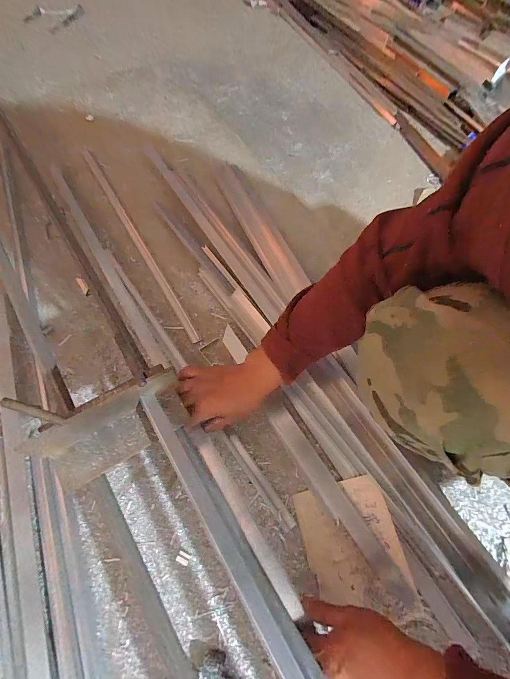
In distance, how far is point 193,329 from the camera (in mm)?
605

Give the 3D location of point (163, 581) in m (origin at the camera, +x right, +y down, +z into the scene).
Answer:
(-0.126, 0.336, 0.420)

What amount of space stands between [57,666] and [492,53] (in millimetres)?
1775

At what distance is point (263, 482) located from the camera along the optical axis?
490 millimetres

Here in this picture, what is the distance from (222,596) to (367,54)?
1.553 m

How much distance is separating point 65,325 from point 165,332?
0.596ft

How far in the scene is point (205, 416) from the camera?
43.2cm

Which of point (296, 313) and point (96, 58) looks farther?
point (96, 58)

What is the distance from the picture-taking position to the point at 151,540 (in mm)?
443

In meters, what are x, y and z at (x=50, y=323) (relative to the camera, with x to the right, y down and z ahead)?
(-0.374, -0.028, 0.591)

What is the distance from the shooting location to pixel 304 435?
524 mm

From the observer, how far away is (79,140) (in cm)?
83.5

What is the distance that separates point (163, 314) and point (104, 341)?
0.116 meters

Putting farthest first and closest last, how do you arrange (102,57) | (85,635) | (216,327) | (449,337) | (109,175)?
(102,57) > (109,175) > (216,327) > (85,635) > (449,337)

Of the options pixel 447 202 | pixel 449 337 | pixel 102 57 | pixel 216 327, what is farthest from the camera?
pixel 102 57

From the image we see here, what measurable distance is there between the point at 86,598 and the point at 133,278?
1.718ft

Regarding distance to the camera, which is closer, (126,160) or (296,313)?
(296,313)

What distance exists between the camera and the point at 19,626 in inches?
14.80

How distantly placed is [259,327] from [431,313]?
386mm

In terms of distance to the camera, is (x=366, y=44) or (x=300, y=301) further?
(x=366, y=44)

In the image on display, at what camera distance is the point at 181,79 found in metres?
1.012

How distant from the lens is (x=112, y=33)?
3.869 ft

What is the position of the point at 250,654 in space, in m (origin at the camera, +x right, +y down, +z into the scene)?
(-0.005, 0.417, 0.393)
